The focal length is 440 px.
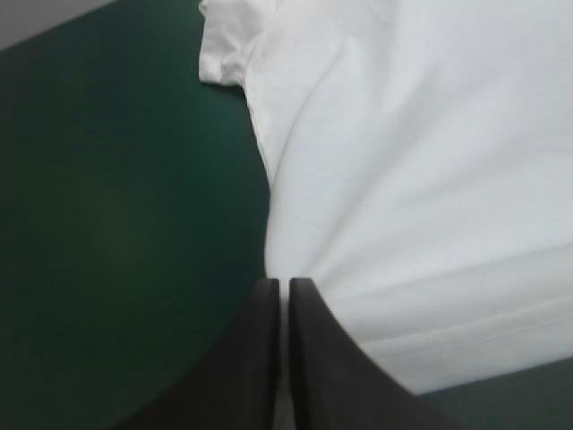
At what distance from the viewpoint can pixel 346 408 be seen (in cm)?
6.3

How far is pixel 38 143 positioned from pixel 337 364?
1.605ft

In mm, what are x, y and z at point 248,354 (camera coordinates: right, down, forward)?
(-6, 29, 79)

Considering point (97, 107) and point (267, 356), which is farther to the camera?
point (97, 107)

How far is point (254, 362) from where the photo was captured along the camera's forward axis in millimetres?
77

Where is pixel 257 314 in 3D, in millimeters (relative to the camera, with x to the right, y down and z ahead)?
(-5, 26, 94)

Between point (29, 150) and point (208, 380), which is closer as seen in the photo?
point (208, 380)

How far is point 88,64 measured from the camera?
51.1cm

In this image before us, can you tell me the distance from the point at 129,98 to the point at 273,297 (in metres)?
0.43

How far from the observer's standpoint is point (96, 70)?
505 millimetres

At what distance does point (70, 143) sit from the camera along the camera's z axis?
1.537 ft

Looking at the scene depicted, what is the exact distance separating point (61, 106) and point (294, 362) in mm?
484

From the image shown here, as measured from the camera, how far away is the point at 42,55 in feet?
1.73

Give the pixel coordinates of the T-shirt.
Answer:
(430, 180)

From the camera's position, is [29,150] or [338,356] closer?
[338,356]

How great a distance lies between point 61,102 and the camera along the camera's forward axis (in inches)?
19.52

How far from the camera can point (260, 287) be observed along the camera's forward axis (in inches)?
4.28

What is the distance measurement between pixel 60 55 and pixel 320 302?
0.54m
